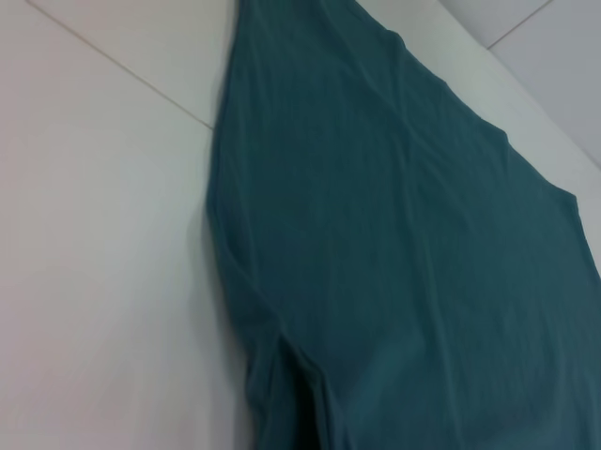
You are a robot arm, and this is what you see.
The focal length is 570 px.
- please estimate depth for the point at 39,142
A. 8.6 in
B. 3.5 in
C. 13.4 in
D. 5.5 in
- A. 8.6 in
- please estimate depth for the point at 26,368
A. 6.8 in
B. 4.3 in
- A. 6.8 in
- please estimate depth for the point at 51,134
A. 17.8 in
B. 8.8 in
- B. 8.8 in
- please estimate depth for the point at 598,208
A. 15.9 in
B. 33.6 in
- B. 33.6 in
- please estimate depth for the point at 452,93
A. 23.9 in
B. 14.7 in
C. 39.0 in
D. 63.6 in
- A. 23.9 in
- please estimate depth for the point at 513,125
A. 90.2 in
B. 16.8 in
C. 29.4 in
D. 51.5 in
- C. 29.4 in
